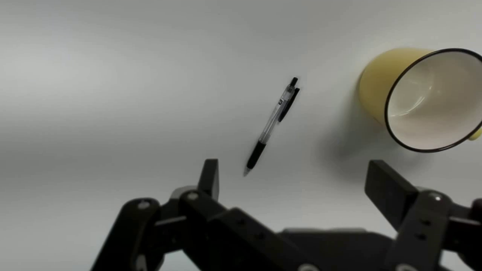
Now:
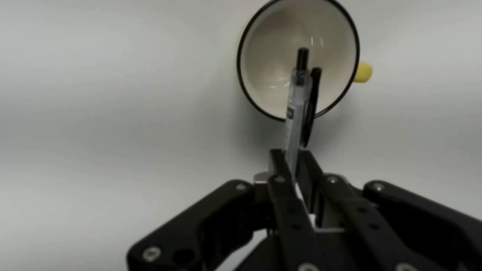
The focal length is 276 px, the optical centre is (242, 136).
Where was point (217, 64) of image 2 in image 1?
[341, 76]
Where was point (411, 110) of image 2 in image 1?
[471, 179]
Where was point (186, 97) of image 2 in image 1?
[302, 91]
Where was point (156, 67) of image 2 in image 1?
[291, 57]
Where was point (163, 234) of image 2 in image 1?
on the gripper
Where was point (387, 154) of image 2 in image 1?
hidden
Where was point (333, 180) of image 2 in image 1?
on the gripper
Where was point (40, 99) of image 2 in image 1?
[186, 44]
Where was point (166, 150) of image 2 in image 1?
[260, 128]
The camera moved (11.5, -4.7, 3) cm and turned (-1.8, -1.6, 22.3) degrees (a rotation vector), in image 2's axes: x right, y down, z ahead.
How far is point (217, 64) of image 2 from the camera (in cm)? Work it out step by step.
Match in image 1: (341, 76)
Lens distortion: small
With the camera's turn undone = (341, 76) rotated by (1.8, 1.6, -22.3) degrees = (318, 31)
Parallax in x = 318 − 217 = 101 px
Pixels from centre = 318 − 242 = 76 px
Depth = (focal length × move right − pixels from centre × move ahead) / parallax = (276 × 11.5 − 76 × 3) / 101 = (3174 − 228) / 101 = 2946 / 101 = 29.2 cm
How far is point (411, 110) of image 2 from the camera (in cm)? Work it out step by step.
Match in image 1: (471, 179)
Lens distortion: small
With the camera's turn undone = (471, 179) rotated by (1.8, 1.6, -22.3) degrees = (482, 78)
Parallax in x = 482 − 411 = 71 px
Pixels from centre = 482 − 242 = 240 px
Depth = (focal length × move right − pixels from centre × move ahead) / parallax = (276 × 11.5 − 240 × 3) / 71 = (3174 − 720) / 71 = 2454 / 71 = 34.6 cm
